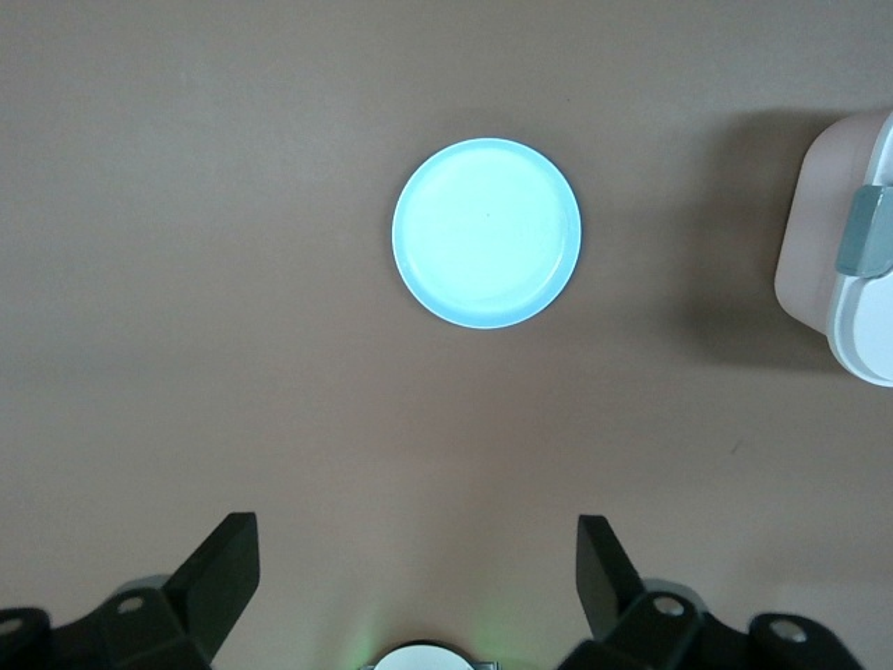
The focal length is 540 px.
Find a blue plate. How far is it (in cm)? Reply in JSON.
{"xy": [487, 232], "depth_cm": 54.4}
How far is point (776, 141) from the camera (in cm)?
51.5
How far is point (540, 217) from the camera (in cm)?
53.6
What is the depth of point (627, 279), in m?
0.559
